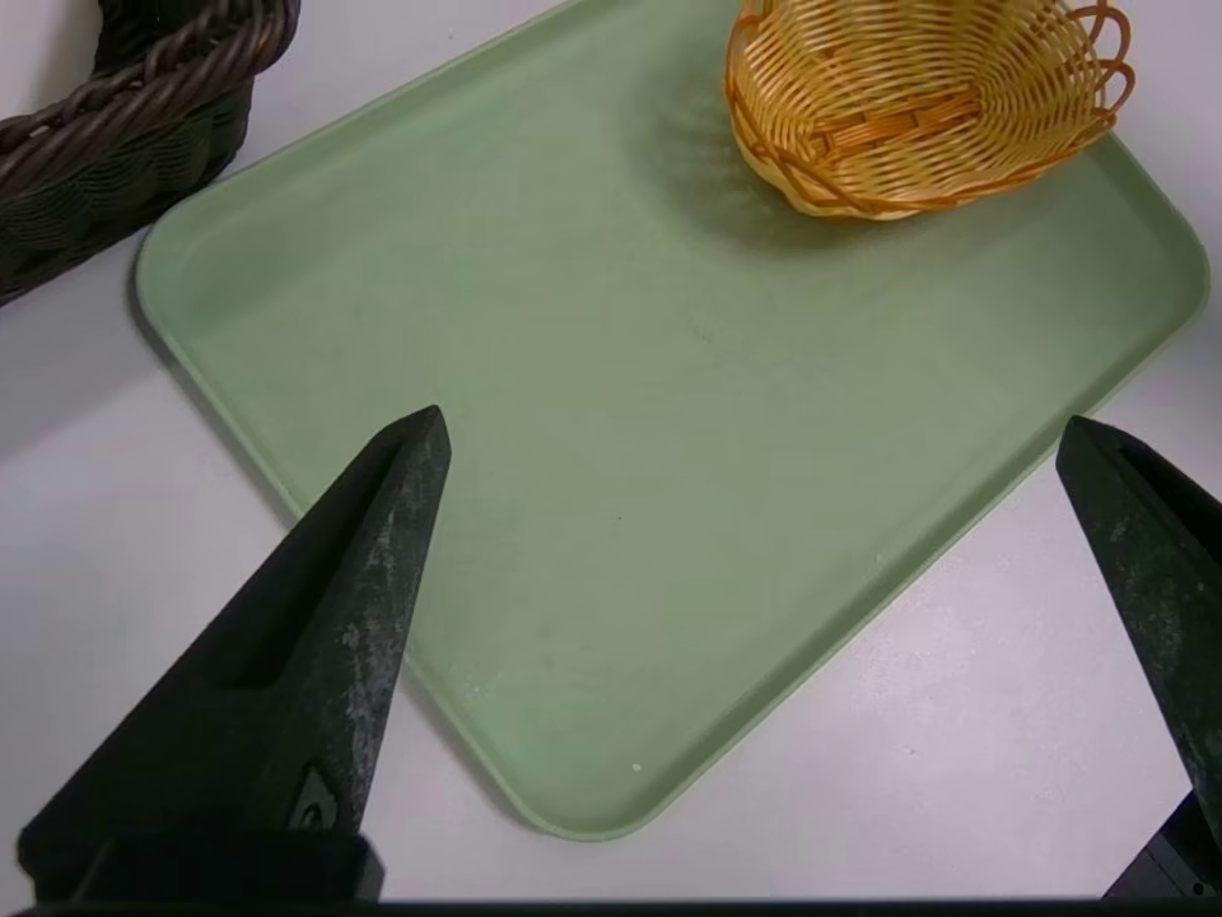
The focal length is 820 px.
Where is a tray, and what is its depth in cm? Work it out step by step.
Position in the image: (754, 390)
Edge pixels: (486, 47), (904, 585)
Apparent size = √((904 - 486)² + (585 - 47)²) = 681 px
Actual size ≈ 27.2 cm
Depth = focal length × actual size / apparent size = 820 × 27.2 / 681 = 32.8 cm
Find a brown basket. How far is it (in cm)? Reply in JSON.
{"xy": [912, 103], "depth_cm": 35.4}
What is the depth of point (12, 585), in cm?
26.2
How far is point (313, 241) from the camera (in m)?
0.304
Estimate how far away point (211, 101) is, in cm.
23.4
